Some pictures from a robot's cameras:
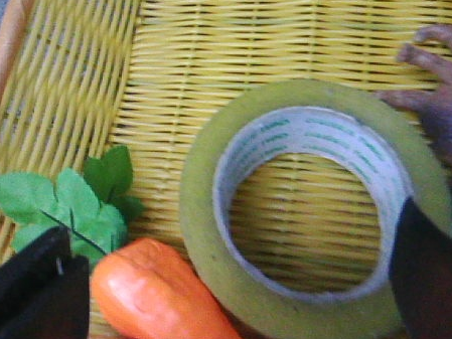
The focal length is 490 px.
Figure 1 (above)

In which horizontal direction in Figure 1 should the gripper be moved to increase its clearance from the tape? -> left
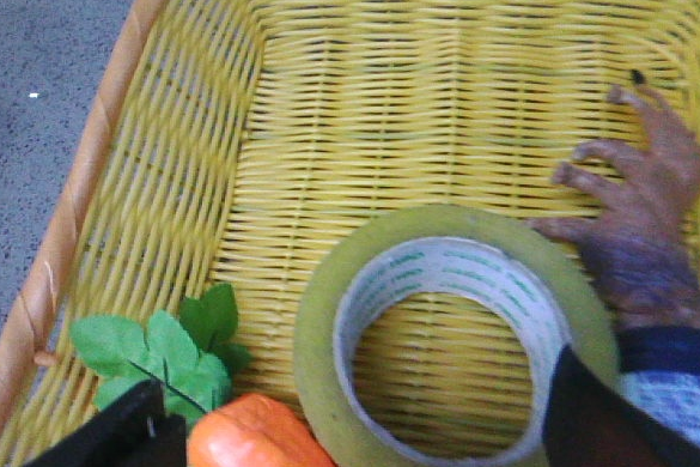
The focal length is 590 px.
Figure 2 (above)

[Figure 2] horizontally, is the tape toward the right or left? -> right
